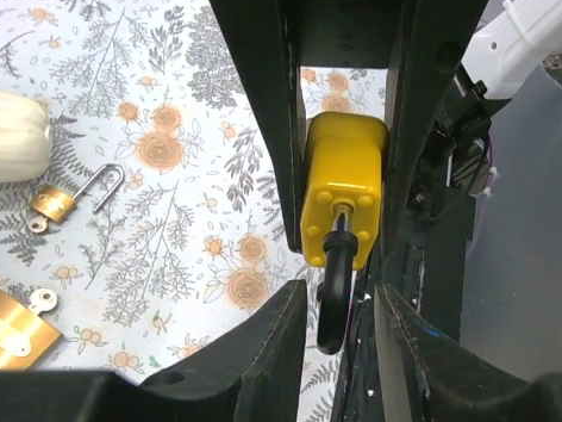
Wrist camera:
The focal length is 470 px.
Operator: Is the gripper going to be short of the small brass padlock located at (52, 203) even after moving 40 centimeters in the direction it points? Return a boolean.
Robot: False
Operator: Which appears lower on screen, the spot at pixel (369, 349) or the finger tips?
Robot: The spot at pixel (369, 349).
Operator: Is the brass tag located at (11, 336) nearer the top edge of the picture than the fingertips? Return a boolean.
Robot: False.
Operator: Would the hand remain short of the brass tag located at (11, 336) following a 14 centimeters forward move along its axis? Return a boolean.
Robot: False
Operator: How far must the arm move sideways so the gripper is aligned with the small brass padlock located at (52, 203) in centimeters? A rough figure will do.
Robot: 26 centimeters left.
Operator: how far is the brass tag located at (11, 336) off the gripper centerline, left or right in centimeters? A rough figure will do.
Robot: 26 centimeters left.
